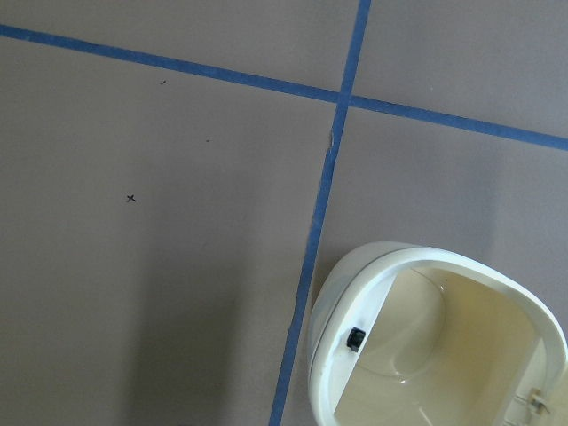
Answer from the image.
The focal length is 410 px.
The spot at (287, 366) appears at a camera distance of 14.3 in.
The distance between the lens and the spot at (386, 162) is 14.2 in.
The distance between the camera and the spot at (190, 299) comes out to 14.4 in.
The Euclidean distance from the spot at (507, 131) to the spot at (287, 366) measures 11.1 in.
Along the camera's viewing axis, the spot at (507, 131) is 14.1 in out.
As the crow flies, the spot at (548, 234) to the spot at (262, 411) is 11.6 in.
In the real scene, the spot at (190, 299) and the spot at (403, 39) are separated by 11.7 in, point to point.
